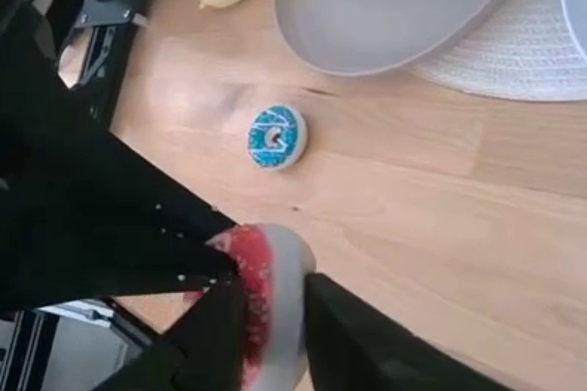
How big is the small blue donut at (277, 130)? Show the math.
True size ≈ 4.7 cm
Edges: (277, 106), (277, 168)
Size in pixels = 168 - 106 = 62 px
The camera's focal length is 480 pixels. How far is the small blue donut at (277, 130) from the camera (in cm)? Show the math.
Depth = focal length * true size / size in pixels = 480 * 4.7 / 62 = 36.4 cm
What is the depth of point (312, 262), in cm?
11.3
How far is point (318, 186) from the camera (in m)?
0.35
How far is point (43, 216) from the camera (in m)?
0.11
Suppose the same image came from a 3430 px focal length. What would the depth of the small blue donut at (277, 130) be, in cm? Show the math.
Depth = focal length * true size / size in pixels = 3430 * 4.7 / 62 = 260.0 cm
